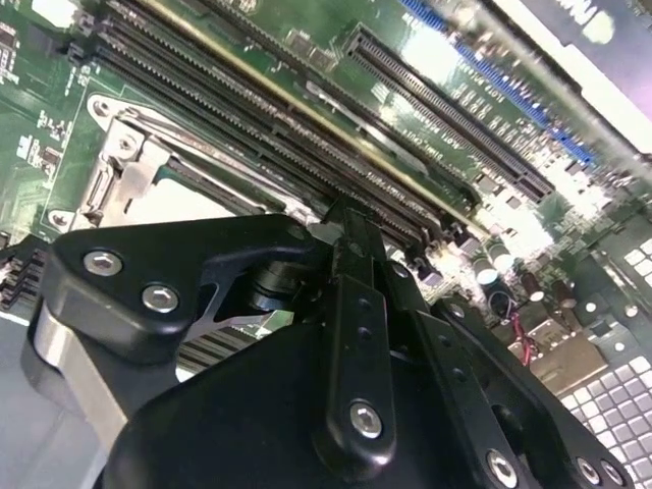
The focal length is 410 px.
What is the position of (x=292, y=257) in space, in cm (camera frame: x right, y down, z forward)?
(-0.9, 0.4, 11.3)

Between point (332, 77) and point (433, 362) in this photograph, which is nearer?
point (433, 362)

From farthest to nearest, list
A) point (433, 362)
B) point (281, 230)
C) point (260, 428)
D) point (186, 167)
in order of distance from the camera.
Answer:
point (186, 167), point (281, 230), point (433, 362), point (260, 428)

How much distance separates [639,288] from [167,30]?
0.19 m

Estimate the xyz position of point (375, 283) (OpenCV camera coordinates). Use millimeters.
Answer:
(16, 13, 125)

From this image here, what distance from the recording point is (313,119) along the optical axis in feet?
0.46

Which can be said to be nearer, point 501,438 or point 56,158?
point 501,438

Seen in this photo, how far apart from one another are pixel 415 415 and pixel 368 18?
113 mm

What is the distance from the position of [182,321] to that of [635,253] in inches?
6.66

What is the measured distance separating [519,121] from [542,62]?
0.278 ft

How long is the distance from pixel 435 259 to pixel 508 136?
52 millimetres

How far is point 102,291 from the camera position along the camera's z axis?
6.8 centimetres

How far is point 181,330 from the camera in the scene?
7.0 cm

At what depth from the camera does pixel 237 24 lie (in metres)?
0.12

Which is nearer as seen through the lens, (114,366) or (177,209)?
(114,366)

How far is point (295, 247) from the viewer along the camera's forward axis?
11.4 centimetres

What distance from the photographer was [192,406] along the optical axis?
0.06 metres

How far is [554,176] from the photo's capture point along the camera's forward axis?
154mm

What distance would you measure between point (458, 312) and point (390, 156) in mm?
62

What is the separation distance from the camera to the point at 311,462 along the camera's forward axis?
0.06 metres

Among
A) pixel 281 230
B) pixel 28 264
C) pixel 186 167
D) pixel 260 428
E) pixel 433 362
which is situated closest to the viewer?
pixel 260 428

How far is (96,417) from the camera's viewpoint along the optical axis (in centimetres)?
6.7

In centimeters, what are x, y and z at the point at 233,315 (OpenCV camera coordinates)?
(-2.4, 2.0, 10.7)
